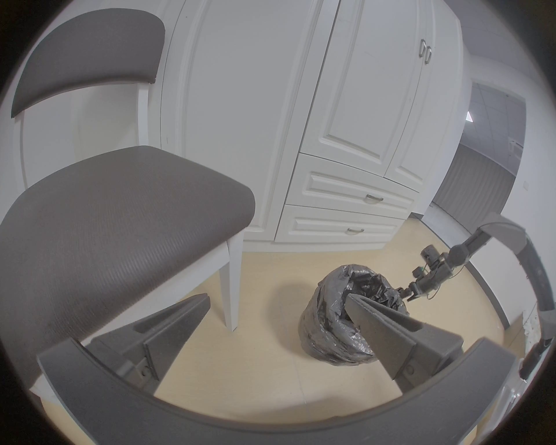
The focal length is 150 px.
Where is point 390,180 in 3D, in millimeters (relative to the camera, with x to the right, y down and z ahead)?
(493, -188, 549)

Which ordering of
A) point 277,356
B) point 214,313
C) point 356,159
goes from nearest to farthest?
point 277,356, point 214,313, point 356,159

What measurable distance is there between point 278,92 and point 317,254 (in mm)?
684

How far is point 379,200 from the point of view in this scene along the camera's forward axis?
59.9cm

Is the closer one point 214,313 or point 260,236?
point 214,313

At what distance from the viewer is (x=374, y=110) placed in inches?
14.27

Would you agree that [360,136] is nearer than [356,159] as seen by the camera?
Yes

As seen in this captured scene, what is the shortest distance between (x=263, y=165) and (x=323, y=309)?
0.405 meters

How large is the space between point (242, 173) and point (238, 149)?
7.1 cm

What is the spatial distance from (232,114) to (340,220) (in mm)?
568

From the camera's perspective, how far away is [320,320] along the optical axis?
0.887ft

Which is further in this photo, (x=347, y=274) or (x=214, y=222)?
(x=347, y=274)

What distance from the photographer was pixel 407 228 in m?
1.342

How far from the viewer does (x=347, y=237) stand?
721mm

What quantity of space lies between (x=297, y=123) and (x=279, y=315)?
0.596m

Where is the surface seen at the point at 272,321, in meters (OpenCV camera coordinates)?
(-0.018, 0.317, 0.434)

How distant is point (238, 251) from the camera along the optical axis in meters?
0.194

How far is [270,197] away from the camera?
1.641ft

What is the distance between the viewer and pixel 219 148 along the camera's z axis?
0.371m

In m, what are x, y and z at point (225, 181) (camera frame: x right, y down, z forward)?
(-0.060, -0.047, 0.160)

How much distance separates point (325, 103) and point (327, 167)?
201 mm

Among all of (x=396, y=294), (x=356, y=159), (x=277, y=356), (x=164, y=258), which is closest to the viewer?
(x=164, y=258)

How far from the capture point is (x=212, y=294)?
46.0cm
